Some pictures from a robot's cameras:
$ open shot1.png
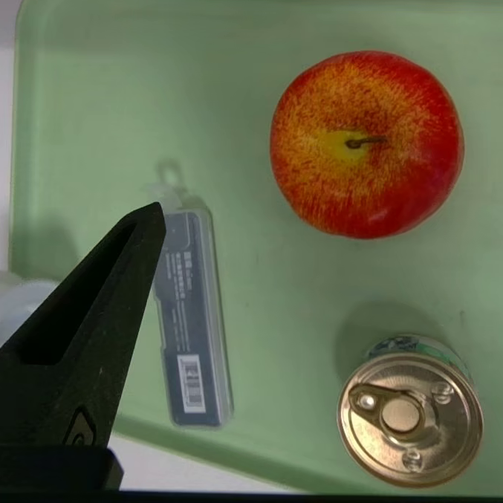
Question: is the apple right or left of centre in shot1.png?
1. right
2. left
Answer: 1.

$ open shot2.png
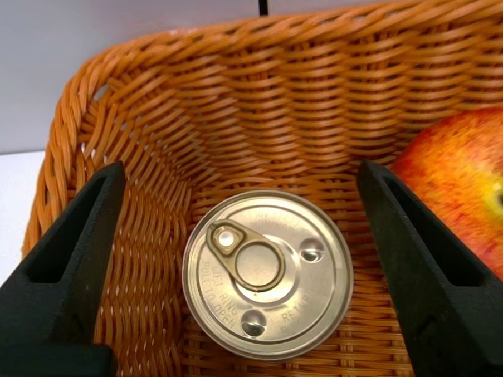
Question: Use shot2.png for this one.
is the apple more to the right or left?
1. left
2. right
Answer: 2.

